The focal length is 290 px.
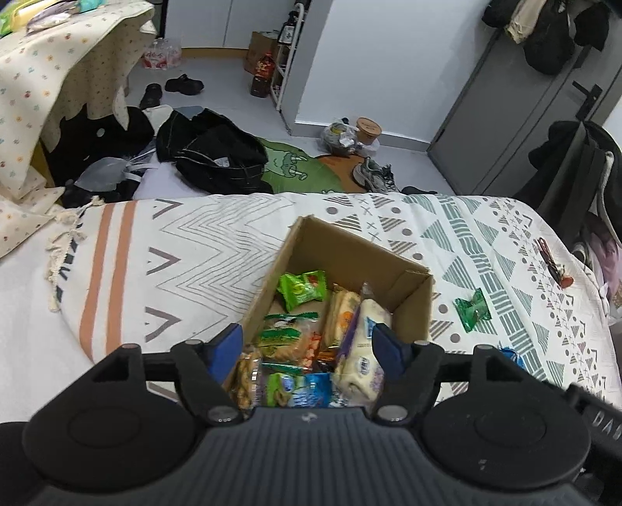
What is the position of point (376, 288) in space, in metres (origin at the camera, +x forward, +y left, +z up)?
(0.319, -0.077, -0.032)

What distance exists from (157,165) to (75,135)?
12.77 inches

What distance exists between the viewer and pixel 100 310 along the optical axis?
24.6 centimetres

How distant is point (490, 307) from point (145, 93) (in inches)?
65.11

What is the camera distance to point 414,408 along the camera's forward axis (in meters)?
0.061

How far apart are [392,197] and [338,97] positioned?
980 millimetres

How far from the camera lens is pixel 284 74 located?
49.95 inches

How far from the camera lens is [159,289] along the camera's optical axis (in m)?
0.285

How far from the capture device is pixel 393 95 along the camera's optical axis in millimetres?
1252

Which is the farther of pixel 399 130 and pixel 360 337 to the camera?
pixel 399 130

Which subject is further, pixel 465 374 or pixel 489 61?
pixel 489 61

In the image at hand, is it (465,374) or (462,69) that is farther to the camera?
(462,69)

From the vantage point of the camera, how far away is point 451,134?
1433 mm

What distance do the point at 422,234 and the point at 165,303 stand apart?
0.394m

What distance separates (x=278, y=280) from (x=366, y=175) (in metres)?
0.983

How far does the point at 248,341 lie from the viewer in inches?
9.60

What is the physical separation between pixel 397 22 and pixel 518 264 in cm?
111.7

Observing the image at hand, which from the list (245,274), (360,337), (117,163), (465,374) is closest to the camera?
(465,374)

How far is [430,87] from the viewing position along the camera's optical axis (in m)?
1.236

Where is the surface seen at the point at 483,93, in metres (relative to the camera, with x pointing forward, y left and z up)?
(1.157, -0.945, 0.891)

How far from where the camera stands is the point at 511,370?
7.1 centimetres

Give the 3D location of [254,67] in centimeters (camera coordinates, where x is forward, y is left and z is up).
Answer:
(156.7, 34.9, 124.8)

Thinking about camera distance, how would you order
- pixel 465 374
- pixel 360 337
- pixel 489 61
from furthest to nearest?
pixel 489 61, pixel 360 337, pixel 465 374
